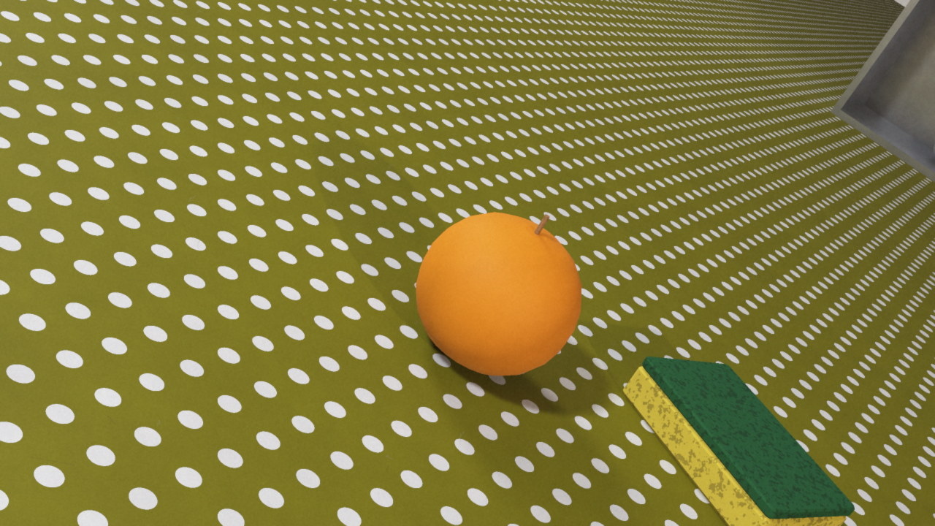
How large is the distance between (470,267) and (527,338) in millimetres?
41

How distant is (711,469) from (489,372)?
123 millimetres

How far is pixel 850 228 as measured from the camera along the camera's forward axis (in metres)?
1.156

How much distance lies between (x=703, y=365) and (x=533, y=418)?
0.424 feet

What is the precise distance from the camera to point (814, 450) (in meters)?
0.672

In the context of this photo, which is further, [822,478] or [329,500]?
[822,478]

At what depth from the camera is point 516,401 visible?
1.805ft

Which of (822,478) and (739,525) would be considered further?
(822,478)

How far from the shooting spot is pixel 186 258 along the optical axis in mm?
510

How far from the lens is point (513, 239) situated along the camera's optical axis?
0.521 meters

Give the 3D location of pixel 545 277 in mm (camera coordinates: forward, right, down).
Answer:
(516, 35, 7)

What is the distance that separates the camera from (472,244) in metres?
0.520

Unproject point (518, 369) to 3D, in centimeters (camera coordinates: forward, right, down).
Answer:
(53.1, 2.4, 4.9)

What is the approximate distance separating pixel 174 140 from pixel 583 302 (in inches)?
9.94

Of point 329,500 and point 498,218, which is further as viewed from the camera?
point 498,218

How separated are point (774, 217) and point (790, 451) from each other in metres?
0.491

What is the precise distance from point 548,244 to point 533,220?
0.222 meters

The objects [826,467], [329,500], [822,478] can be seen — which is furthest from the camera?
[826,467]

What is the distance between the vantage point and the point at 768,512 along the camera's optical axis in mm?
533

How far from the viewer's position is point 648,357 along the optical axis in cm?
60.1

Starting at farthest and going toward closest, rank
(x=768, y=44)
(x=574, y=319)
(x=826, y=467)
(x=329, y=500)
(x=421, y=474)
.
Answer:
(x=768, y=44)
(x=826, y=467)
(x=574, y=319)
(x=421, y=474)
(x=329, y=500)

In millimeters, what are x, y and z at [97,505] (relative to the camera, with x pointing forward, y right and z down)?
(367, -118, 77)

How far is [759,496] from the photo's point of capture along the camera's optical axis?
538mm
